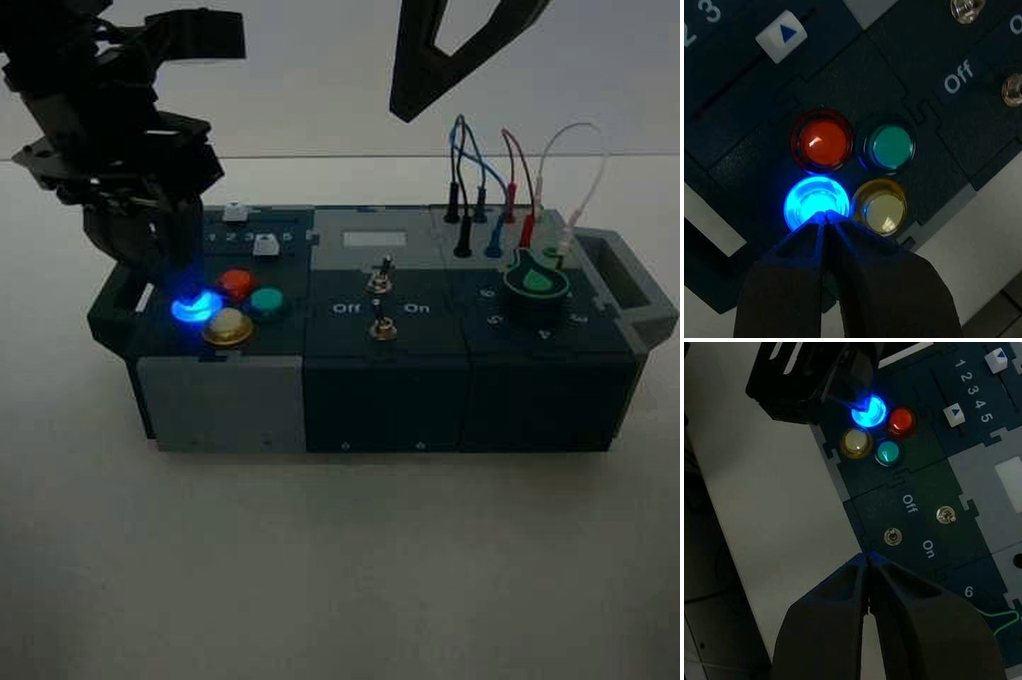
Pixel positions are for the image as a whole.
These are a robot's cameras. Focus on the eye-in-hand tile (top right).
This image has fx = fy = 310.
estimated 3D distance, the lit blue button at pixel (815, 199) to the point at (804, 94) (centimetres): 4.9
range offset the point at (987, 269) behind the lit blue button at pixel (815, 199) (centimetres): 16.9
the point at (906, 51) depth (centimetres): 15.4
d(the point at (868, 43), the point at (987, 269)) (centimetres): 25.4
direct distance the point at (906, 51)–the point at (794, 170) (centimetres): 8.0
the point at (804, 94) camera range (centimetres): 14.0
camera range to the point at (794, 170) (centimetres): 14.4
